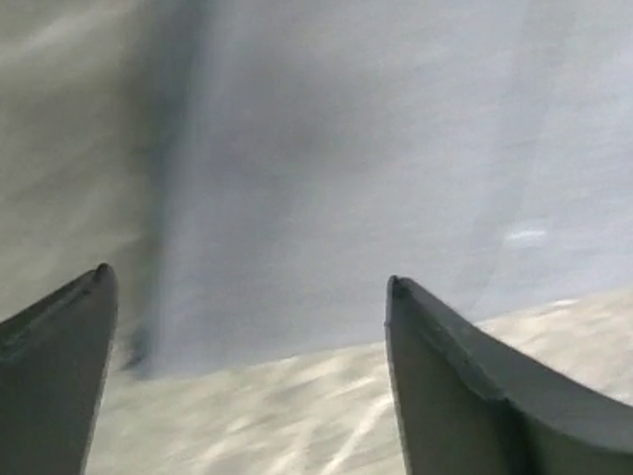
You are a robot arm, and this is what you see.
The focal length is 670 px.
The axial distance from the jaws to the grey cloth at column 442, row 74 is 108 mm.
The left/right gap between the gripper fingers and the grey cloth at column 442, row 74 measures 64 mm to the right.
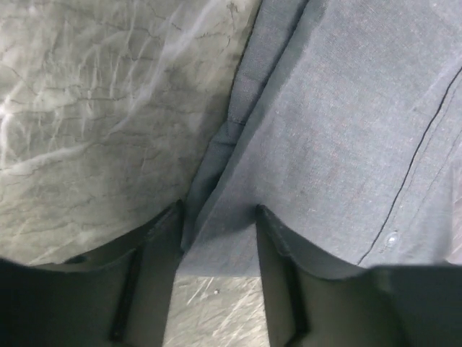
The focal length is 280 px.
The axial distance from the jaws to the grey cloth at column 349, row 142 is 32 mm.
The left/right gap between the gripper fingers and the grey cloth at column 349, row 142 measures 71 mm to the right.
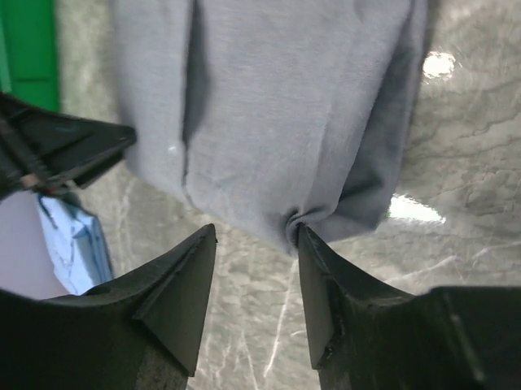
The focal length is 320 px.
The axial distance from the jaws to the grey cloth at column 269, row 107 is 76 mm.
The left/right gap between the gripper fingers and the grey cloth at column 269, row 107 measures 6 mm to the right.
